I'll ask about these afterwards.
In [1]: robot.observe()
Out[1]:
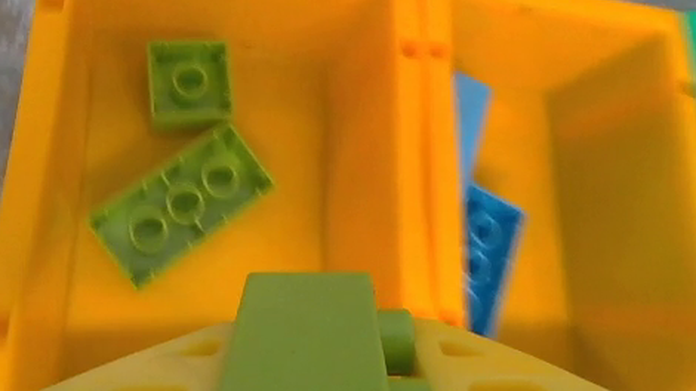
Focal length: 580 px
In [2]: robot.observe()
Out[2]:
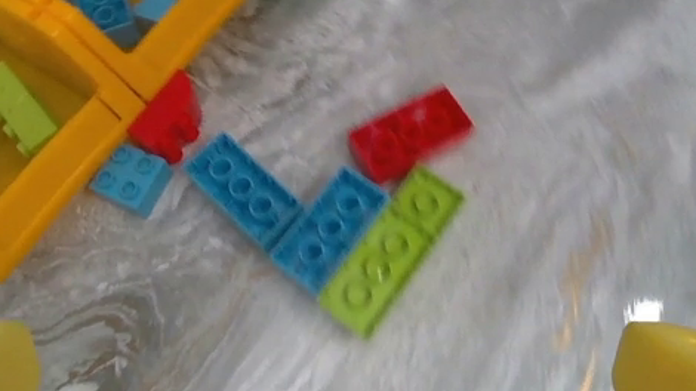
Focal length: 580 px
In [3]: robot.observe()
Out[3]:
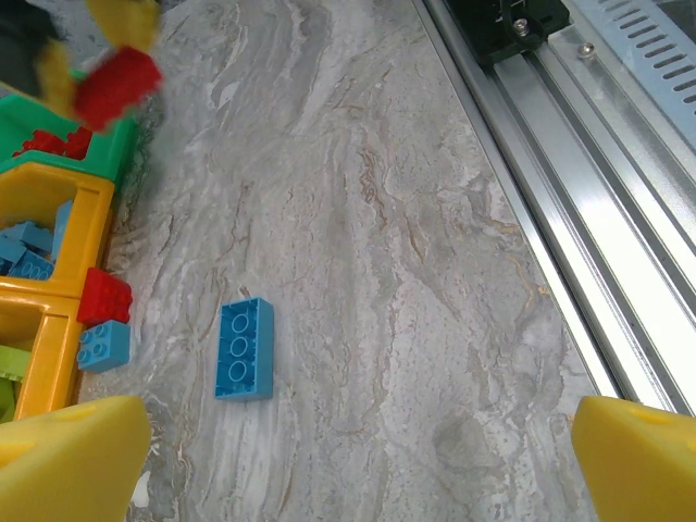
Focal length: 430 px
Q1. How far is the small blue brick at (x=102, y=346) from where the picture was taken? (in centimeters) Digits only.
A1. 32.4

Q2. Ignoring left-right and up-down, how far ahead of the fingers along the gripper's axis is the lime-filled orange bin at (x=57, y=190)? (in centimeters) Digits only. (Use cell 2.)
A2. 19.2

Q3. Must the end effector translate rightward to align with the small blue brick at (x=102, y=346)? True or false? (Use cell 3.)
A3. False.

